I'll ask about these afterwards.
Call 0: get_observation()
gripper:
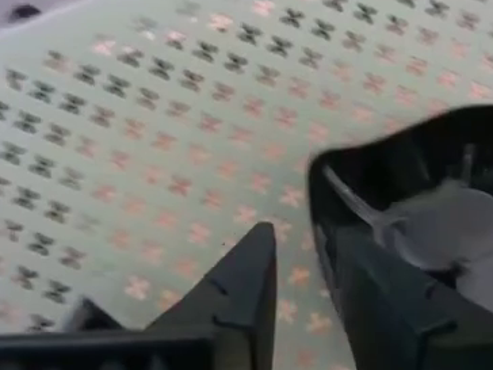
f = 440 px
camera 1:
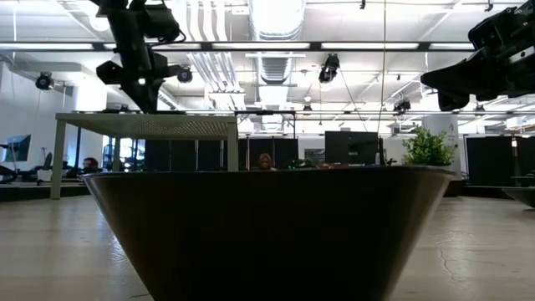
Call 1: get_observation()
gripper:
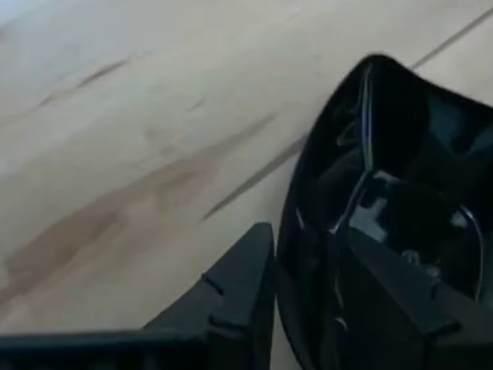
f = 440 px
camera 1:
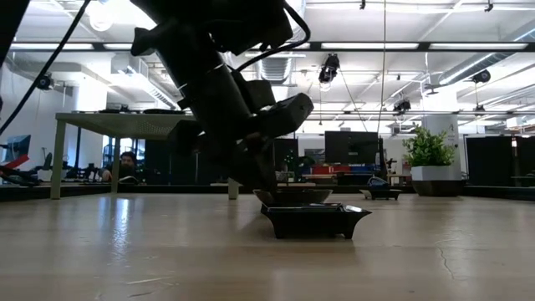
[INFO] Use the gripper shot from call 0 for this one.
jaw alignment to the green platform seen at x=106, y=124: left 6.5 centimeters, up 1.9 centimeters
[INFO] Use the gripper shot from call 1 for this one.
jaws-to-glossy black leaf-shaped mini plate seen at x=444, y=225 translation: right 3.7 centimeters, up 0.0 centimeters, forward 1.0 centimeters
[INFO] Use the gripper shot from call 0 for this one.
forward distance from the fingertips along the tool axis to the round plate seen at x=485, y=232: 2.2 centimeters
